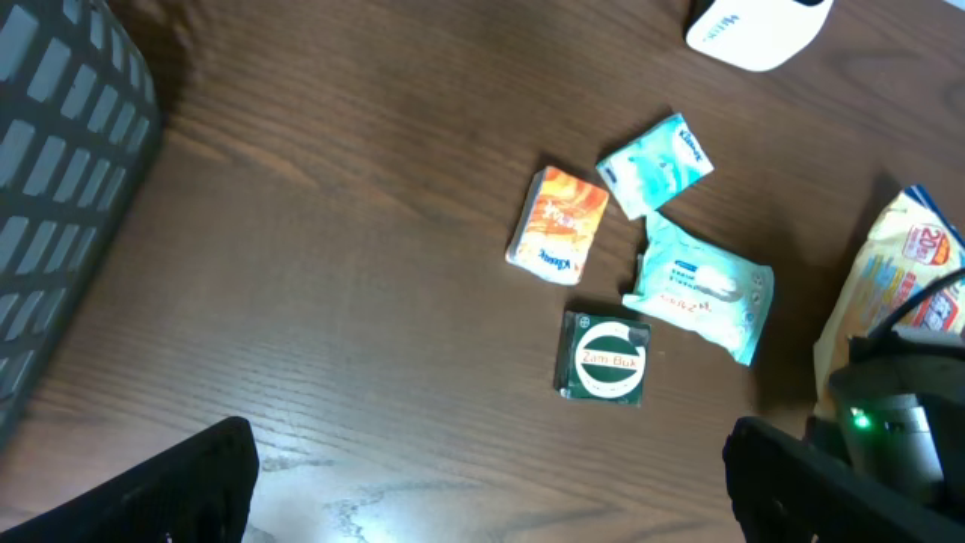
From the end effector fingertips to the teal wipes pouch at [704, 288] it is 0.322 m.
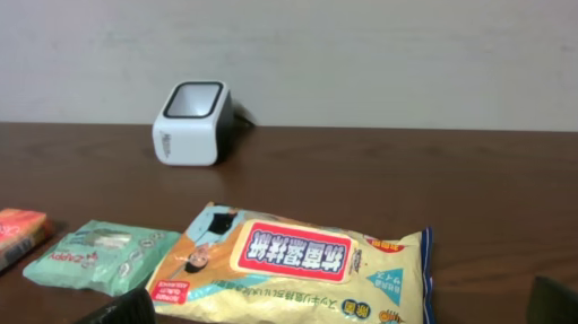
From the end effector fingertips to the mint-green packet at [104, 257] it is 0.284 m.
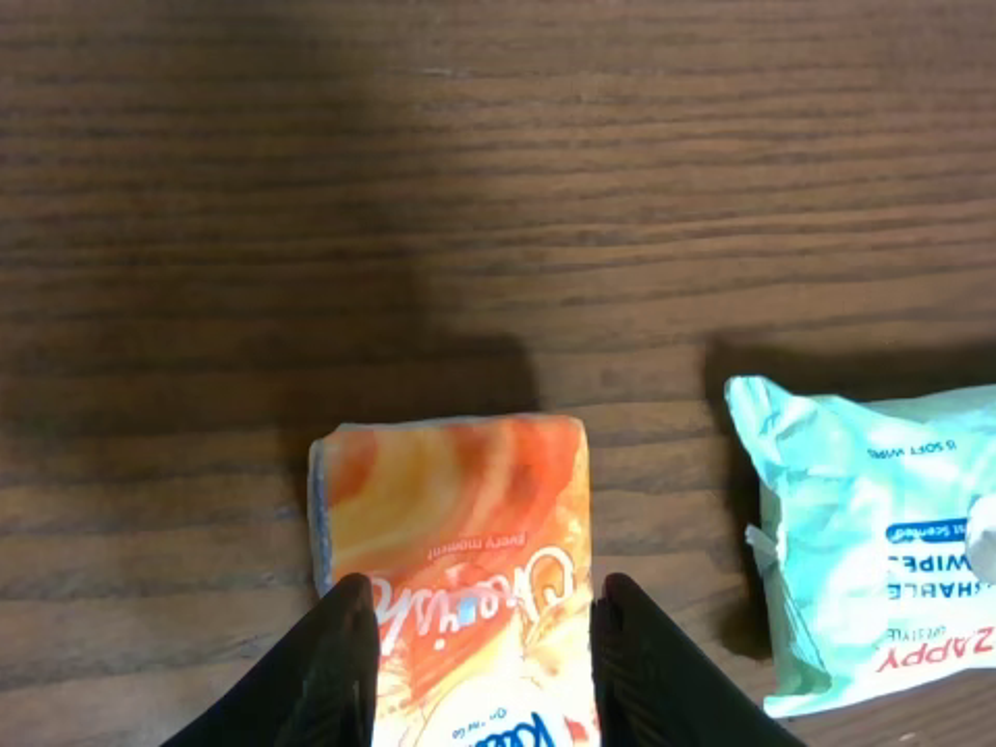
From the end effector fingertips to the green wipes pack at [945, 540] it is 0.115 m.
